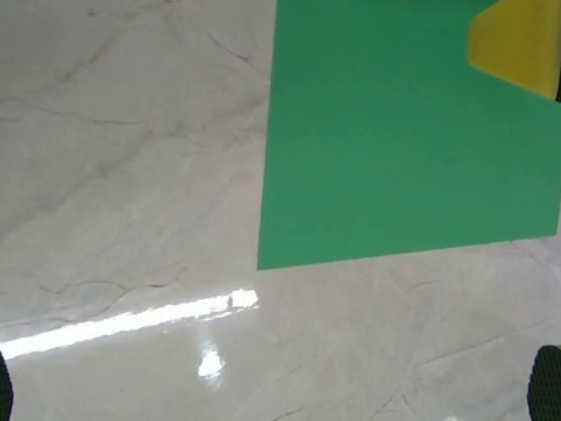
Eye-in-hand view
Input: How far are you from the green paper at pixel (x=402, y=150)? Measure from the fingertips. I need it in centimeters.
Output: 14.0 centimeters
